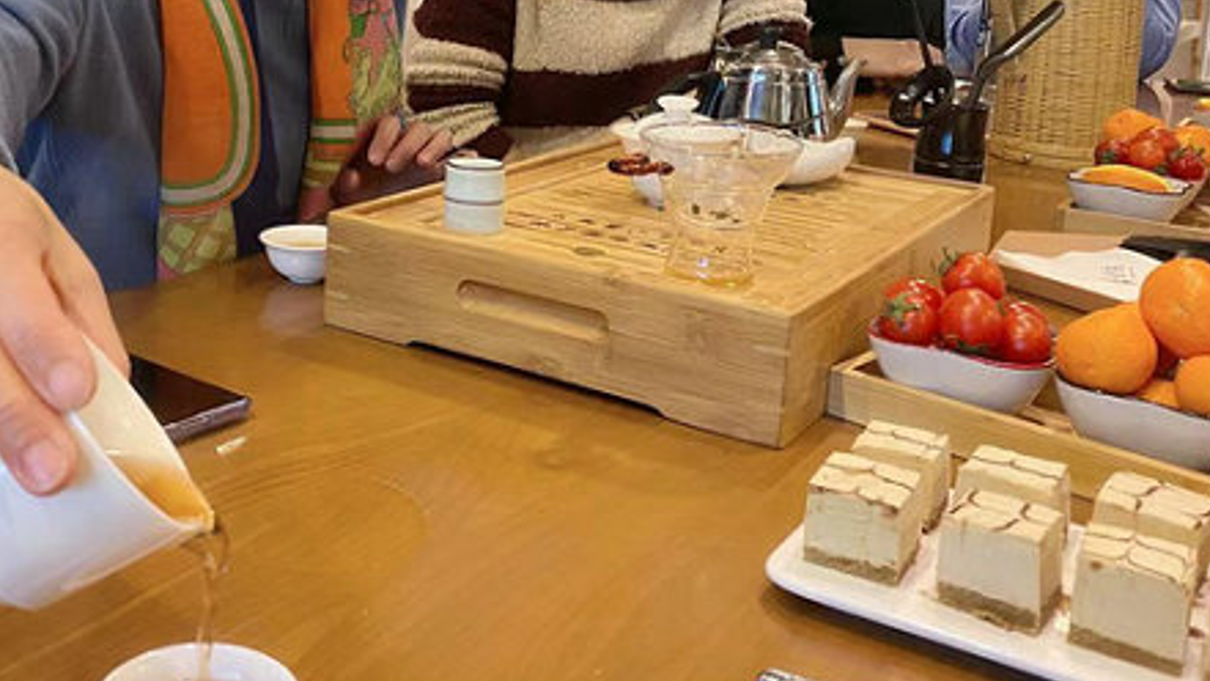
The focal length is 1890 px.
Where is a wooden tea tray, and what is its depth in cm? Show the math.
Pixel: (624, 289)
Edges: (327, 284), (980, 245)
Size in pixels = sqrt((980 - 327)^2 + (284 - 245)^2) = 654 px
Actual size ≈ 39.4 cm
Distance = focal length * actual size / size in pixels = 1890 * 39.4 / 654 = 113.9 cm
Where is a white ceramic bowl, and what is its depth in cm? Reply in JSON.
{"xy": [1159, 429], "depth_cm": 99.0}
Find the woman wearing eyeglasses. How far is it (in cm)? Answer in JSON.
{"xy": [152, 6], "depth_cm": 133.8}
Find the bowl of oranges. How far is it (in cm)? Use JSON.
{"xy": [1170, 369], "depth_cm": 103.3}
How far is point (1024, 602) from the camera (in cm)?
84.1
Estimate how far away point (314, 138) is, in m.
1.505
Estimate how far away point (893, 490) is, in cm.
87.7
